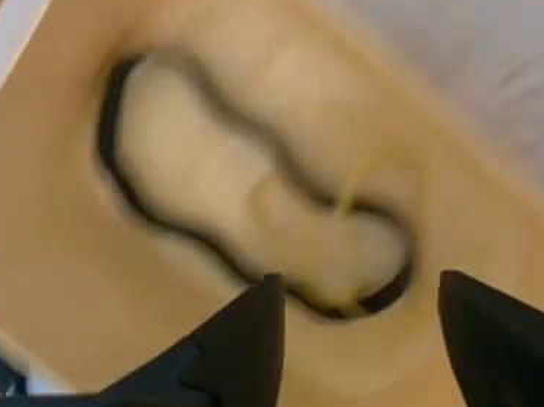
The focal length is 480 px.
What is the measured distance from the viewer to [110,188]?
20.4 centimetres

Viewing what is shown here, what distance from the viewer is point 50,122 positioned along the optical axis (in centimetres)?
18.1

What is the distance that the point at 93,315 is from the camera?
0.174 metres

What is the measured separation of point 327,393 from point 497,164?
0.413 feet

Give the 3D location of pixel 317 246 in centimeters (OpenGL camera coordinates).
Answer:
(2.0, -1.8, -20.1)

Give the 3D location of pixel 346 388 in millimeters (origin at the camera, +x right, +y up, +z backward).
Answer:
(35, -85, -216)

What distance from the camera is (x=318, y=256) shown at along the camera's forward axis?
203mm

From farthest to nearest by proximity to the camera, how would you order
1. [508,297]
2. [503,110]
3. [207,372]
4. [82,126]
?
[82,126]
[503,110]
[508,297]
[207,372]

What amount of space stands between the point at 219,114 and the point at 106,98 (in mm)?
44

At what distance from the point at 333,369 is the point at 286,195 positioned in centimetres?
8.5

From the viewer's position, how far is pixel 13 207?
175mm

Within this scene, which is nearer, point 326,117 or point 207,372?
point 207,372

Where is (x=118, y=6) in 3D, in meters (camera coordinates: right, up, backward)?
(-0.052, 0.067, -0.165)

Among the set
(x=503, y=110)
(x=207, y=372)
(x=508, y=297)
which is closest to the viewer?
(x=207, y=372)

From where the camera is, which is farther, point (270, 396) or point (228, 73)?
point (228, 73)

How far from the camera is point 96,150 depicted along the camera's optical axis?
199 mm

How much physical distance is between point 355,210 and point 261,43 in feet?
0.248

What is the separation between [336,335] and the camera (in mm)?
212

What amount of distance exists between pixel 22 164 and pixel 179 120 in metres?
0.059

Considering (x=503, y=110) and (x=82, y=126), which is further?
(x=82, y=126)

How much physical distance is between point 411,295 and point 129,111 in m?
0.140

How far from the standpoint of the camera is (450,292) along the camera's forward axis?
0.096 meters

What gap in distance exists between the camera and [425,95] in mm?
176
